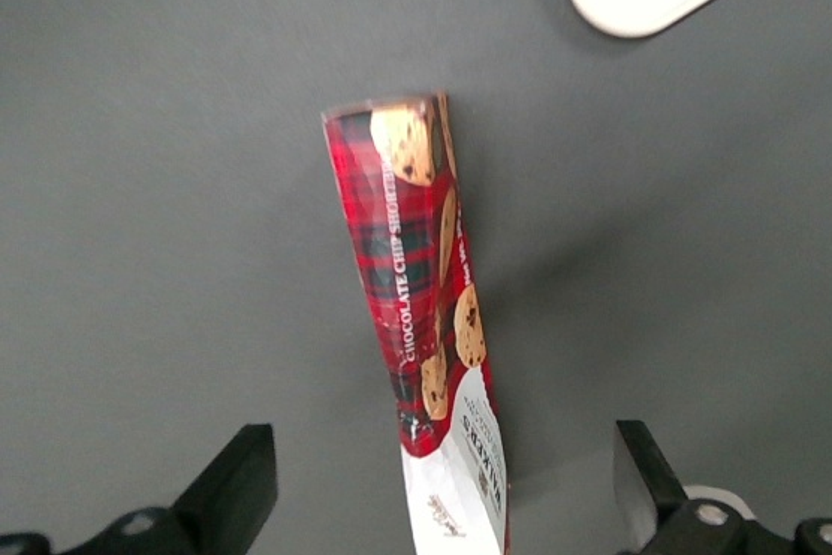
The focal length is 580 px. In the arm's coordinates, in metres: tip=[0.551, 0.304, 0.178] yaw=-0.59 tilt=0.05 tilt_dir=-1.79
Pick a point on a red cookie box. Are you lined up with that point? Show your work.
Red cookie box: at (419, 319)
Spot straight below the gripper: (451, 296)
Gap right in the picture ≈ -0.011 m
Gap up in the picture ≈ 0.004 m
Picture right, in the arm's axes = (cos(yaw), sin(yaw)) = (cos(-0.59), sin(-0.59)) = (0.831, -0.556)
Picture up, in the arm's axes = (-sin(yaw), cos(yaw)) = (0.556, 0.831)
Move = gap right · picture right + gap up · picture up = -0.011 · (0.831, -0.556) + 0.004 · (0.556, 0.831) = (-0.007, 0.009) m
Goal = tip + move = (0.551, 0.304) + (-0.007, 0.009) = (0.544, 0.313) m
Distance to move = √((-0.007)² + 0.009²) = 0.011 m
Lined up (within 0.02 m)? 0.011 < 0.02, so yes
